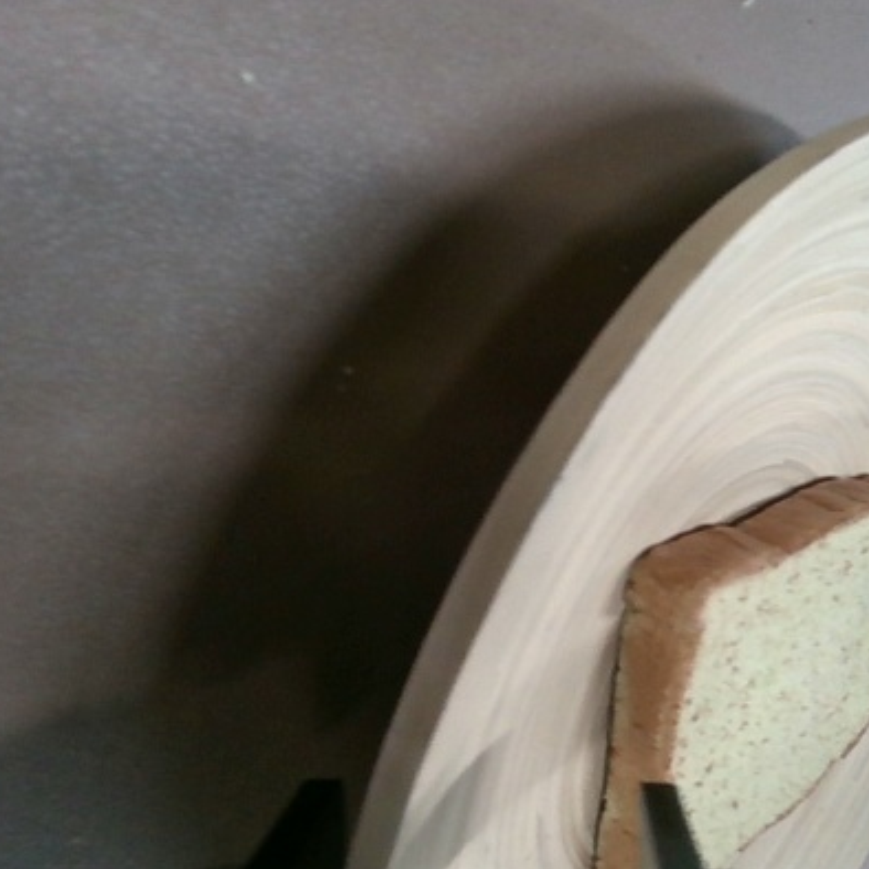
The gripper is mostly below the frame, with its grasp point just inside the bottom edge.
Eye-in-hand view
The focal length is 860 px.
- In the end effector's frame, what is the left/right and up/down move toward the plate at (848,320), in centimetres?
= 8.4 to the right, 11.0 up
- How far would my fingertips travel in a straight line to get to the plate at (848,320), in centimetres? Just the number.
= 14.8
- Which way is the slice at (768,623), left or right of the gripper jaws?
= right
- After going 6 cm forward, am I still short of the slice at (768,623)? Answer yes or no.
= no
